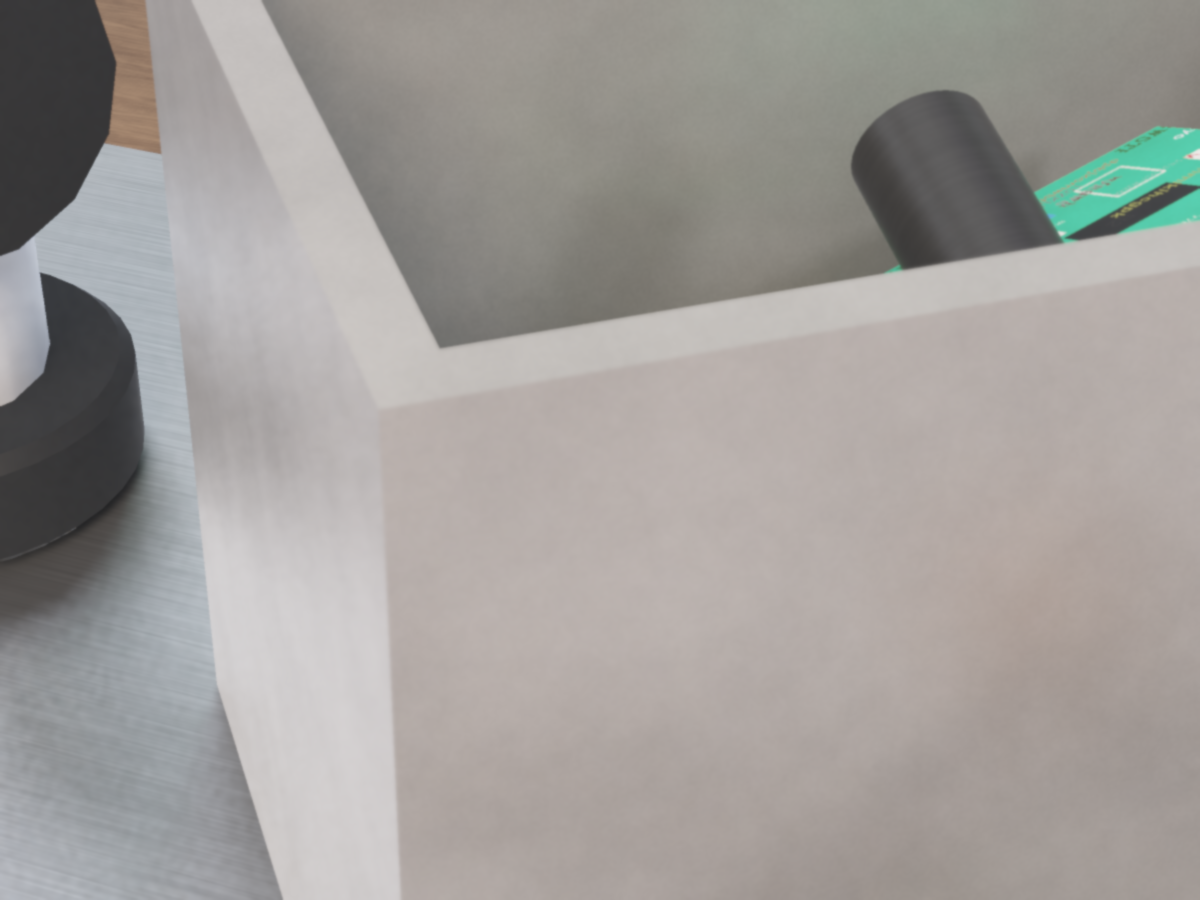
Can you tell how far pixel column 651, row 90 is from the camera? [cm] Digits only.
52.3
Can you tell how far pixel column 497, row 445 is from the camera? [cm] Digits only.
32.5
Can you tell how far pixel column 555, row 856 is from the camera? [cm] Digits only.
37.7
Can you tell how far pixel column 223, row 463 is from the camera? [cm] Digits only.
49.7
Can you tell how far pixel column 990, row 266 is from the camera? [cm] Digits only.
34.8
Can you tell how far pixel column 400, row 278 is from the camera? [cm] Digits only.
34.2
